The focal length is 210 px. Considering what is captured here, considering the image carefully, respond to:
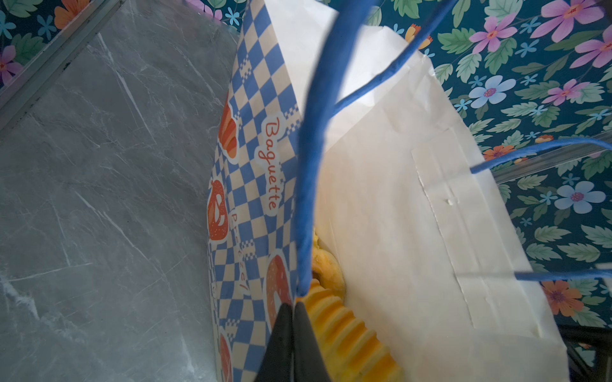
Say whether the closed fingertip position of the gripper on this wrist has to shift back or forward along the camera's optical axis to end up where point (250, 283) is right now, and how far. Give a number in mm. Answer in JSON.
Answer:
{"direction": "forward", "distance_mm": 50}

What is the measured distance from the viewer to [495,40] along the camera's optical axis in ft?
1.451

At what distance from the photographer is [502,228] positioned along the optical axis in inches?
6.24

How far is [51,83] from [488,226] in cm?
54.8

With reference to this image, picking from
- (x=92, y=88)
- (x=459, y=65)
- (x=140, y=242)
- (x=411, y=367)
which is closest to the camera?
(x=411, y=367)

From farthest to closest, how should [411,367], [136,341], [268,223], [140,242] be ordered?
[140,242] → [136,341] → [411,367] → [268,223]

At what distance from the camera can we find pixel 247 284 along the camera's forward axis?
147 millimetres

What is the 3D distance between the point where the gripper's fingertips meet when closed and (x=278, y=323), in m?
0.018

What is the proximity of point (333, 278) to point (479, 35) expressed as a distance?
0.550 meters

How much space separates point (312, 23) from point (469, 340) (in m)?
0.259

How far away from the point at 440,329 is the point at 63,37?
0.665 meters

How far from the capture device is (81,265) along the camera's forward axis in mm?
257

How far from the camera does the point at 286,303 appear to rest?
9.0 centimetres

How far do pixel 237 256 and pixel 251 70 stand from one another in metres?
0.122

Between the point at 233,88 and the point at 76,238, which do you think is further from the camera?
the point at 76,238

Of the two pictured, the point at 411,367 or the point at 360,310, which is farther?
the point at 360,310

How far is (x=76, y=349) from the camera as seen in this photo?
23.4 cm

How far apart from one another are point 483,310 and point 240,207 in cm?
20.5

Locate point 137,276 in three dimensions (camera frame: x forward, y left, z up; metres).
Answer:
(0.276, 0.202, -0.101)

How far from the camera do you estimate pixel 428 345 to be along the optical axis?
0.197 meters

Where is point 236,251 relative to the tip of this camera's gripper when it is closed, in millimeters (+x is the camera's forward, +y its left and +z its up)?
(70, 44, 9)

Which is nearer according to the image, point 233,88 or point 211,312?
point 233,88

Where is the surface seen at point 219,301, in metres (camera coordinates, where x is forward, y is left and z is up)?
(0.191, 0.067, -0.091)

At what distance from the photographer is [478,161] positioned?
167 mm

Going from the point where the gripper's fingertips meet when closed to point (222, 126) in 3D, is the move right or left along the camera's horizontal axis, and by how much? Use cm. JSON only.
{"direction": "left", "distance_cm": 5.9}

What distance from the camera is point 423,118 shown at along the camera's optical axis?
19.1 centimetres

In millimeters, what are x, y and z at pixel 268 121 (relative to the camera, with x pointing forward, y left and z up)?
(128, 15, 40)
